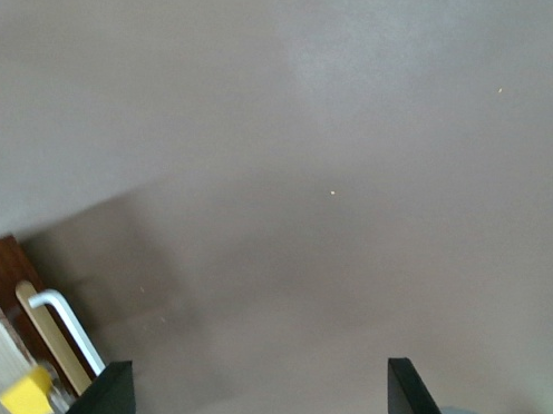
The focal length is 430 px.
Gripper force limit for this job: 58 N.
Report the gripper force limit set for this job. 58 N
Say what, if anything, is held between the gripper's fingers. Nothing is held between the gripper's fingers.
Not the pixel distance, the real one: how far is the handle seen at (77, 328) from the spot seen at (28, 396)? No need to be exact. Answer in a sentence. A straight line from the handle seen at (77, 328) to the spot seen at (28, 396) would be 9 centimeters long.
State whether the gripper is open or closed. The gripper is open, with its two dark fingers spread well apart.
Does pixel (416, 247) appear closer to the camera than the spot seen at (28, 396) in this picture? No.
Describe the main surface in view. It is a plain, smooth grey surface with a few tiny pale specks on it.
